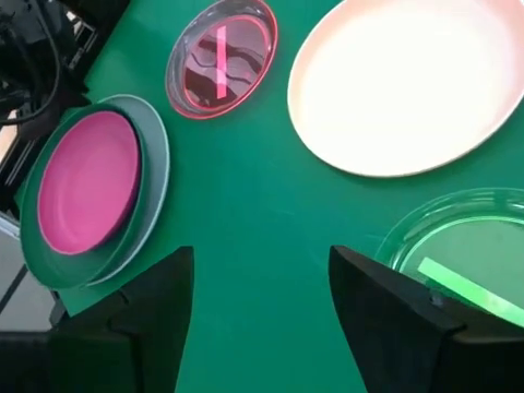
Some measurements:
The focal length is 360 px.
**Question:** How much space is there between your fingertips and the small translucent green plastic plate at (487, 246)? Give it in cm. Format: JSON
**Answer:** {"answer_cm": 22}

